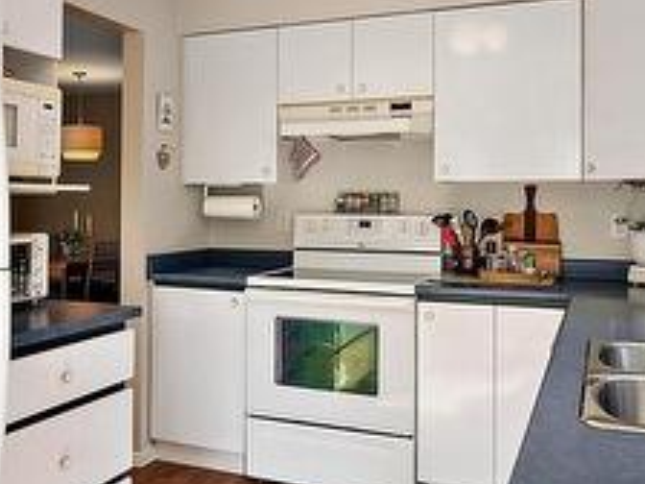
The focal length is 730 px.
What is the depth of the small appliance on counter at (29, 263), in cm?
231.2
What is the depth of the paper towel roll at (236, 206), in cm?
375.6
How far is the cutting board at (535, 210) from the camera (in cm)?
330.3
